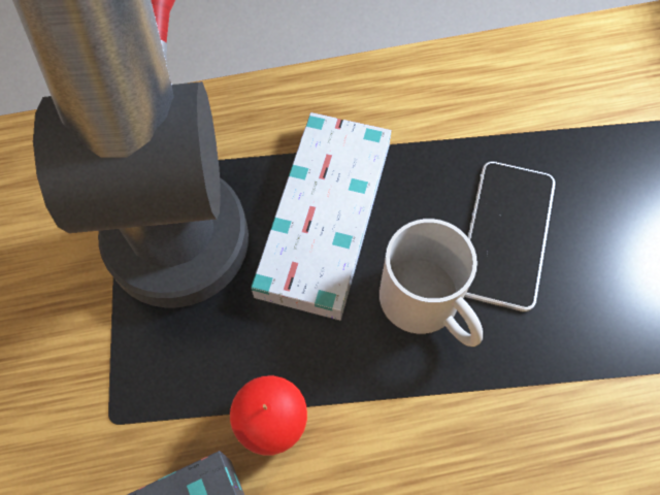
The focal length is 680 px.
From where the picture was taken, the mug at (431, 274) is about 65.6 cm away.
From where the picture was taken, the phone at (509, 234) is about 66.9 cm away.
From where the picture was taken, the box at (322, 217) is about 65.4 cm away.
From where the picture was taken, point (172, 211) is about 50.5 cm away.
